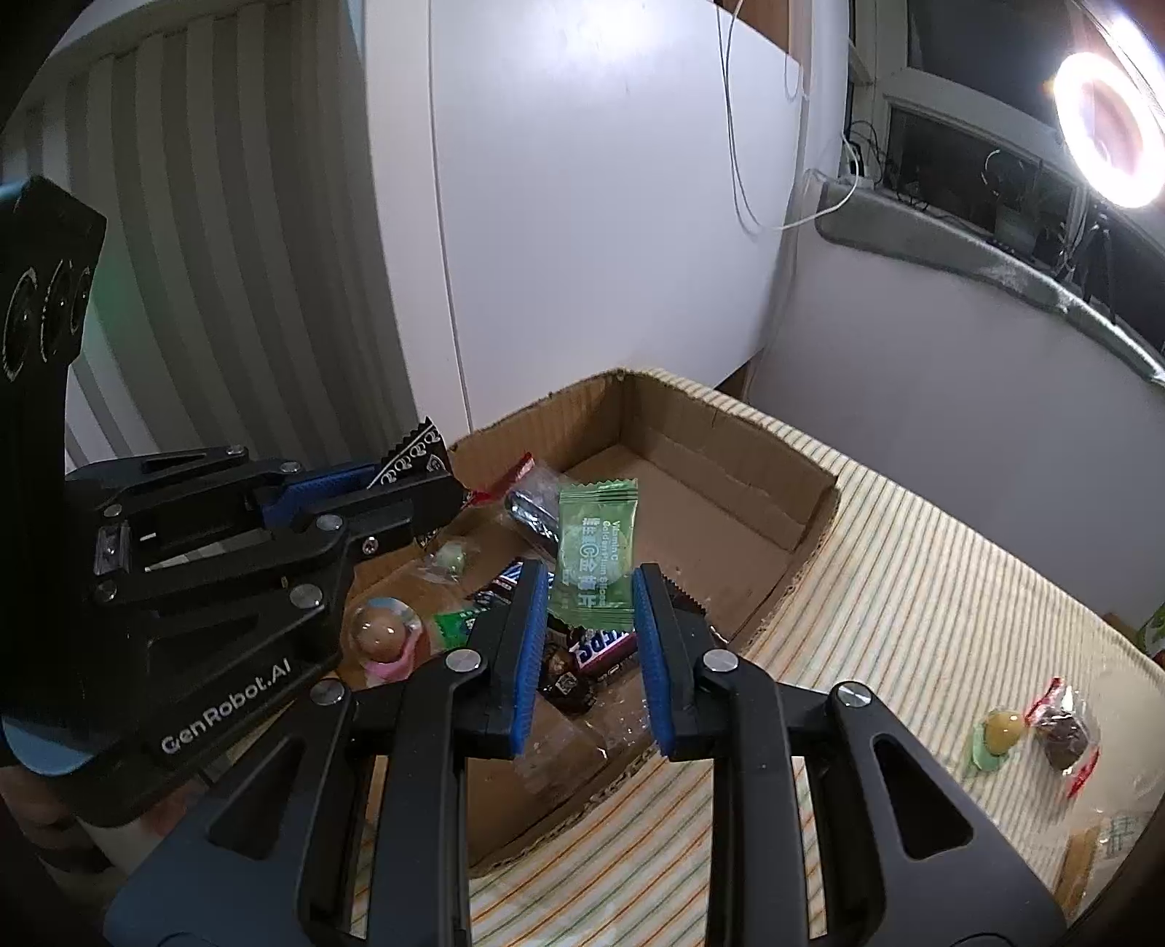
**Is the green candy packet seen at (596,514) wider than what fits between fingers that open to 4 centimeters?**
no

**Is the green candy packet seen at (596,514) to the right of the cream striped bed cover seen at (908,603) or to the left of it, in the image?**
left

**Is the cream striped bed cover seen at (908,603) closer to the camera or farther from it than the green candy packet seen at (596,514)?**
farther

